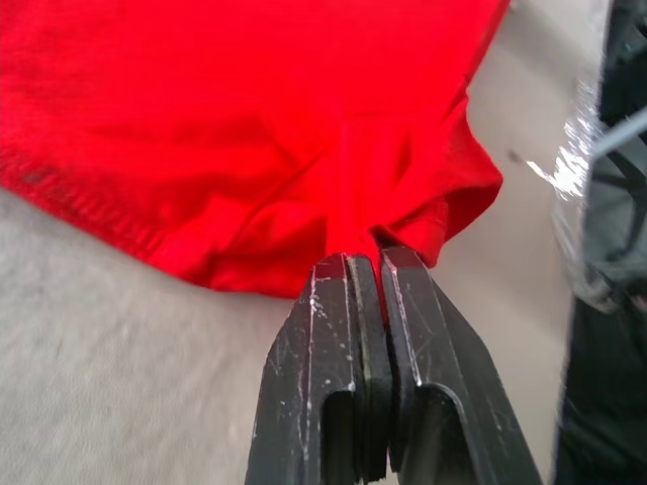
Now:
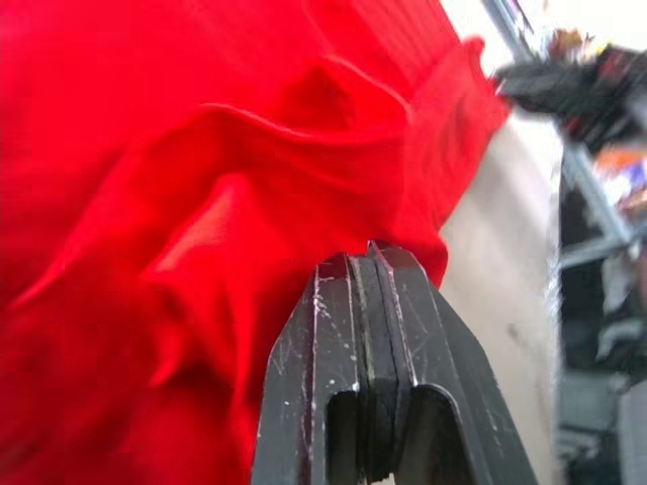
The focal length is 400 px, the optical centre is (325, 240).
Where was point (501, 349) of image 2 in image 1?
hidden
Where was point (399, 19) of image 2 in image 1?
out of view
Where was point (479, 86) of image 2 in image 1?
out of view
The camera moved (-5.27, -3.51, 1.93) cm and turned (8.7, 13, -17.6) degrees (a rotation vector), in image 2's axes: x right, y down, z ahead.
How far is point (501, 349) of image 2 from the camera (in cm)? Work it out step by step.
Match in image 1: hidden, so can't triangulate
Depth ≈ 18.4 cm
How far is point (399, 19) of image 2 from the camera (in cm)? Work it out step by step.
Match in image 1: out of view, so can't triangulate
Depth ≈ 21.8 cm
